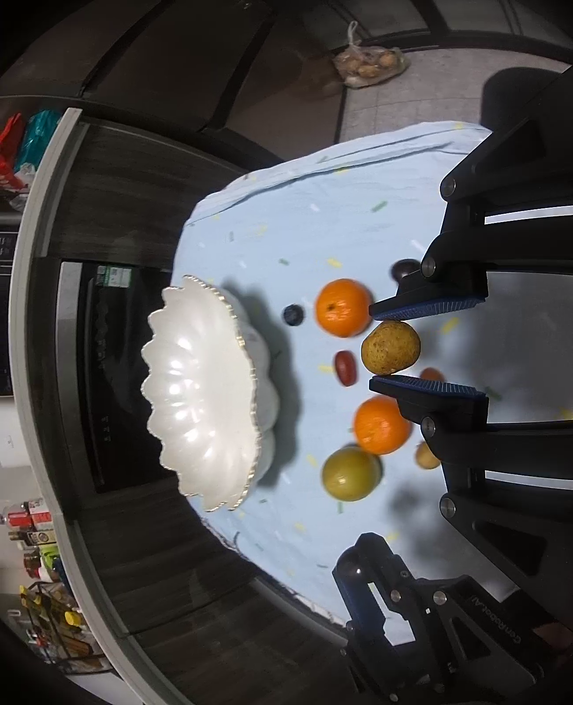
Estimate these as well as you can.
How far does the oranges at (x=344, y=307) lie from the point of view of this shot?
around 7.8 inches

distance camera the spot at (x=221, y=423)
around 13.7 inches

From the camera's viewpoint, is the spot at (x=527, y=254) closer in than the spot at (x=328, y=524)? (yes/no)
yes

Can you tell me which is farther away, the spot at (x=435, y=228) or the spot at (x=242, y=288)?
the spot at (x=242, y=288)

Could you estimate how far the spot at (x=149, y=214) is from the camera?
around 19.4 inches

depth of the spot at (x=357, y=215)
around 8.5 inches

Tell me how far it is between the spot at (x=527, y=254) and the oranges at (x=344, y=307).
around 6.2 inches

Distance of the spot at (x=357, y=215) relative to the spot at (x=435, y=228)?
around 2.8 inches

